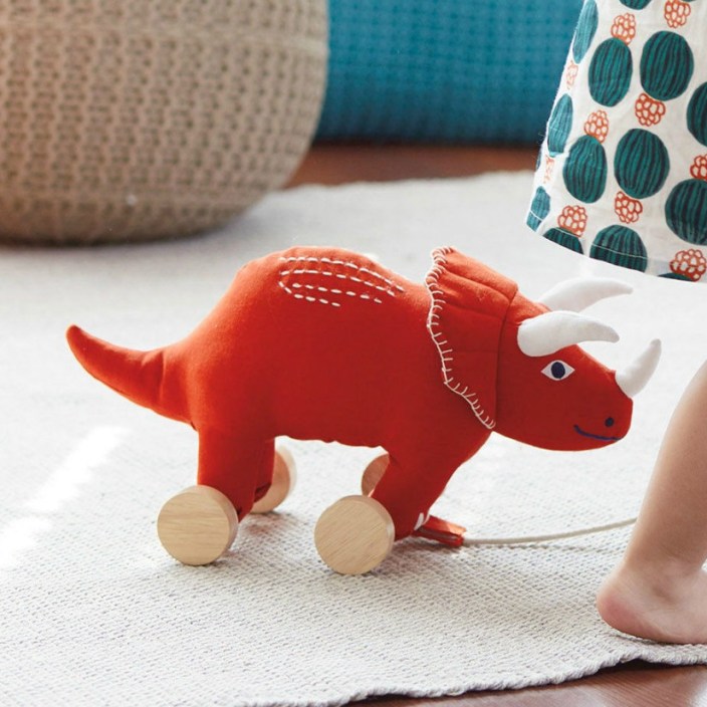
Q: How far does the plush triceratops toy at 369,391 lie from the point of view of this shot (feet)? No need to be exact.
A: 4 ft
